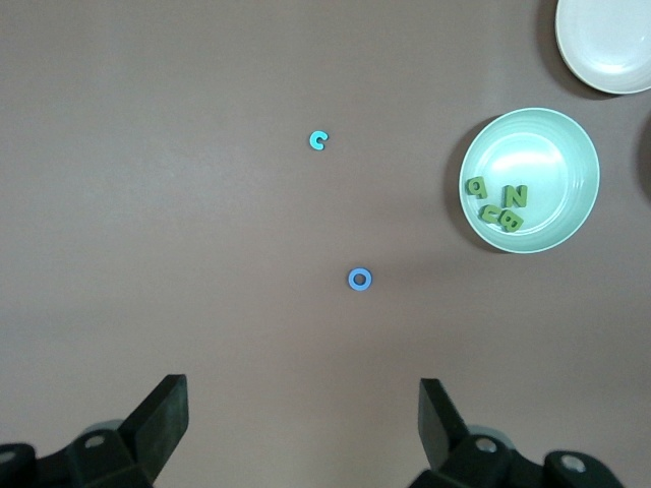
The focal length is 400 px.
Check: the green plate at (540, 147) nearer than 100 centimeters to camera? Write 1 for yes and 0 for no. 1
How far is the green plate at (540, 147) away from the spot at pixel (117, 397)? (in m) Around 0.716 meters
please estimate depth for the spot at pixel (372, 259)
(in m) Around 0.572 meters
